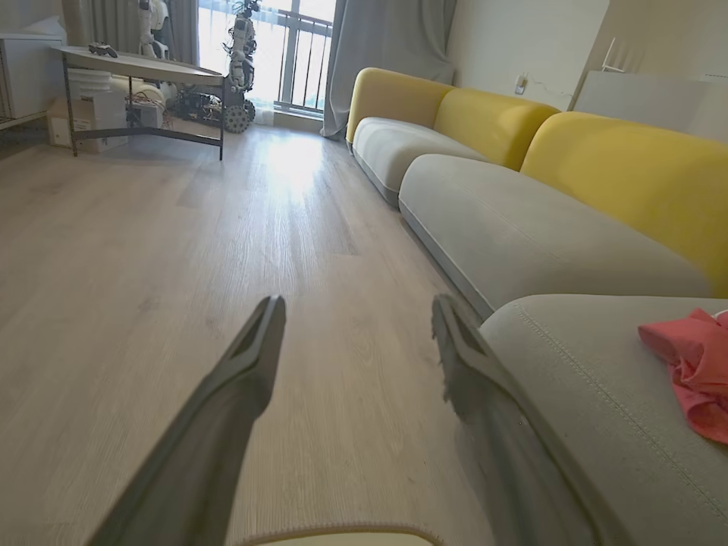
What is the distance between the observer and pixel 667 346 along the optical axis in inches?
18.05

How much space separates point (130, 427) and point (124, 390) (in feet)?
0.30

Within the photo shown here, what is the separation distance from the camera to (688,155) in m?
1.08

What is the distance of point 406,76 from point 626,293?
2.44 meters

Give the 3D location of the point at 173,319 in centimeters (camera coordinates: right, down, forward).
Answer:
(-46.8, 11.4, 91.2)

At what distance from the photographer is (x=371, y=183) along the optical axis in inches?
93.43

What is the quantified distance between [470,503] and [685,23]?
2269 millimetres

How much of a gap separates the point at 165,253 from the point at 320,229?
1.981ft

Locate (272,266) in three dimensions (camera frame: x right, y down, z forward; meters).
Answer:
(-0.303, -0.021, 1.227)

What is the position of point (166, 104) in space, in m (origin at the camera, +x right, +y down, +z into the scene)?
(-1.570, -1.341, 2.880)

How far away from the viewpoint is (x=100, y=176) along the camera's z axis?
1.61 metres

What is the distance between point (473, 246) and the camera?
1.14m

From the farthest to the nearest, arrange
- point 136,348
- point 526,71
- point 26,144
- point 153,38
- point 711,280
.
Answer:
point 153,38 → point 526,71 → point 26,144 → point 711,280 → point 136,348

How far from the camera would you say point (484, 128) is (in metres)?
2.14

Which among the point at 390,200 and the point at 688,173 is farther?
the point at 390,200

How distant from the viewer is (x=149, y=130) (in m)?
2.08

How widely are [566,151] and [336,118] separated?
7.897 feet

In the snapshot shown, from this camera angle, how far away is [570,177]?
1499 millimetres

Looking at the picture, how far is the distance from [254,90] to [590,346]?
368.4cm

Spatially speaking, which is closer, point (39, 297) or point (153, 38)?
point (39, 297)

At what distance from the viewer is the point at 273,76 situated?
3505 mm

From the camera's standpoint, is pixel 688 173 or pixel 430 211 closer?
pixel 688 173

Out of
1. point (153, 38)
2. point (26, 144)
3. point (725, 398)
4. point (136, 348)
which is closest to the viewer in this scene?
point (725, 398)
